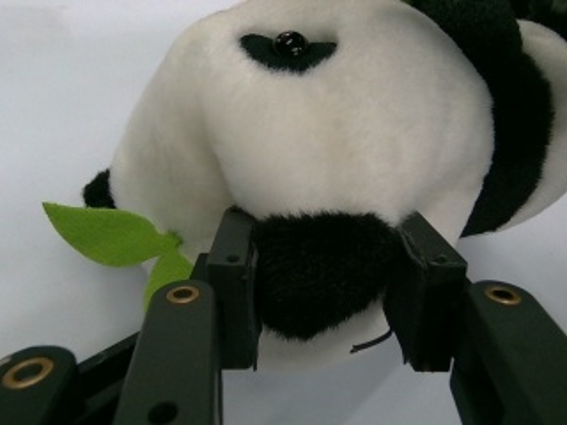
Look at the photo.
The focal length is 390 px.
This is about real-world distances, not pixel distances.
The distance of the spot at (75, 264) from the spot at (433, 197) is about 14 cm.
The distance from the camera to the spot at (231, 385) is 15 cm.
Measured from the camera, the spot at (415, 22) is 9 cm away.
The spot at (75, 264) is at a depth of 16 cm.
